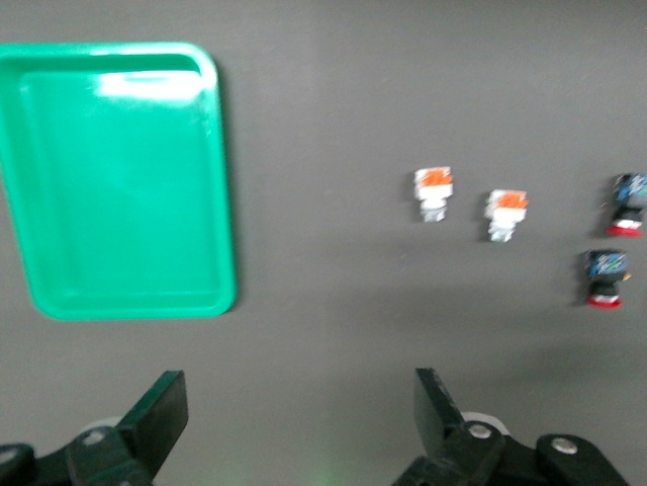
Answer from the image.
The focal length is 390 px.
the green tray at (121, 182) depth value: 0.50 meters
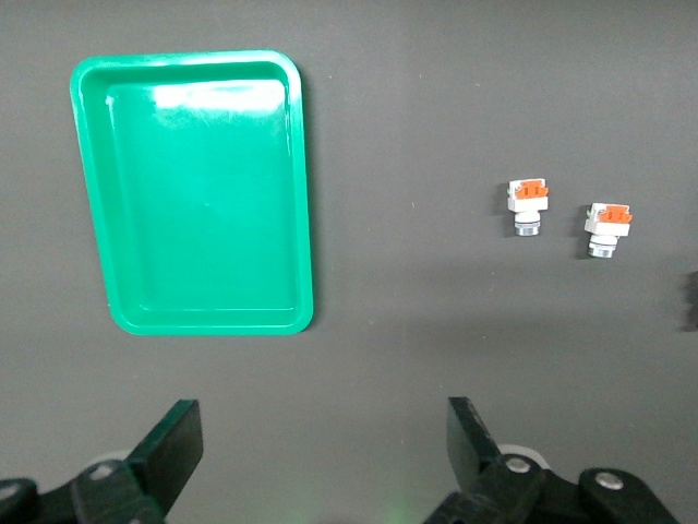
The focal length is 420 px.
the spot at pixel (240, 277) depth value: 0.55 meters
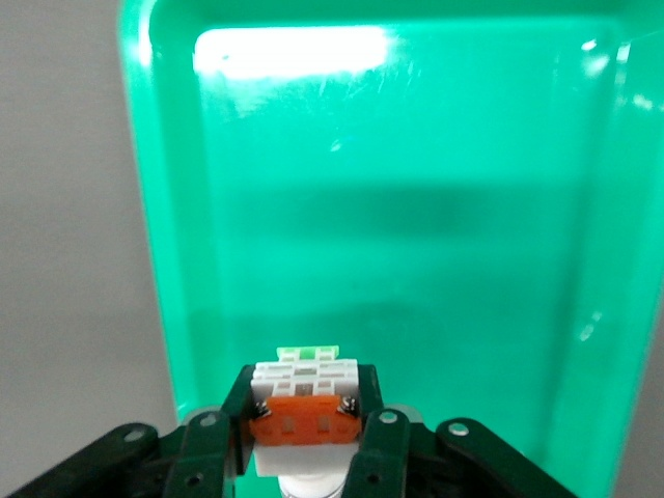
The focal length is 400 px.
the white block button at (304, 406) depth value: 0.13 meters
